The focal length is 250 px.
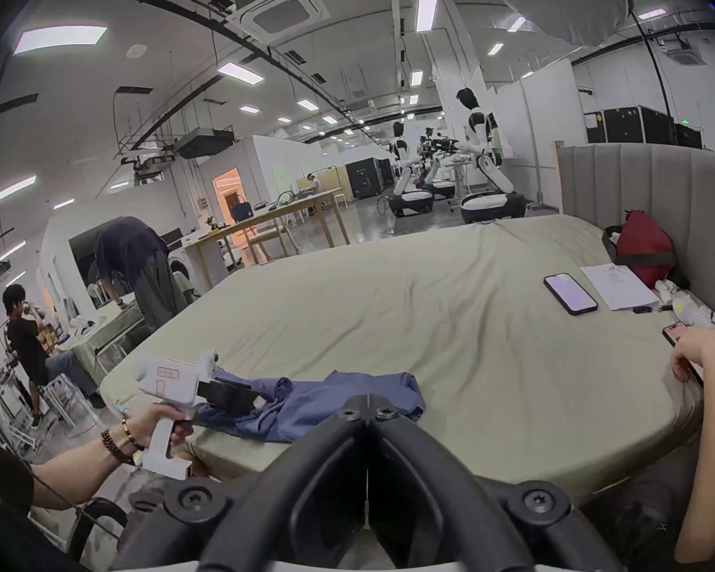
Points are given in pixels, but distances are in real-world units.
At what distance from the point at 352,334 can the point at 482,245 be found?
1.998 feet

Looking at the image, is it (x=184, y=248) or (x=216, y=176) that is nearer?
(x=184, y=248)

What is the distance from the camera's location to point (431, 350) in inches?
17.48

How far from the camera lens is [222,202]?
23.572 feet

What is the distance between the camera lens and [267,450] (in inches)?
12.70

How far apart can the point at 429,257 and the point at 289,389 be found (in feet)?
2.17

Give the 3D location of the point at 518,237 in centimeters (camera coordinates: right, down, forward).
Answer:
(61.3, -18.9, 82.0)

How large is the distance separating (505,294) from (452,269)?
0.22m

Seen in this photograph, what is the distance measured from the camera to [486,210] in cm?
226.0

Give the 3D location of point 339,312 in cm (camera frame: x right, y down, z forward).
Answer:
(-4.8, 7.3, 67.5)

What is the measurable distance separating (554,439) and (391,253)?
88.9 centimetres

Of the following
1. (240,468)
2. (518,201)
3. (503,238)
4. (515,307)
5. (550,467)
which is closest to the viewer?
(550,467)

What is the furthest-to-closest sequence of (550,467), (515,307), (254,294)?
(254,294) → (515,307) → (550,467)

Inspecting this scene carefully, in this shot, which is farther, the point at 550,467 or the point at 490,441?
the point at 490,441

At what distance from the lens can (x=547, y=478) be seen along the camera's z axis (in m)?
0.17

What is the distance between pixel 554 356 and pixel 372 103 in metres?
9.41

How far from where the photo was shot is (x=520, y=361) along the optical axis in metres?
0.35

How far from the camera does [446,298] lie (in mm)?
593

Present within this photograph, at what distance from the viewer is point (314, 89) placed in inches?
213.29

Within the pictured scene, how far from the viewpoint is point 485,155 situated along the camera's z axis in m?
2.13

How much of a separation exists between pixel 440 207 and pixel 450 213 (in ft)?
2.19

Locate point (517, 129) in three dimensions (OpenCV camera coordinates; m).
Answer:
(2.223, -2.236, 2.606)
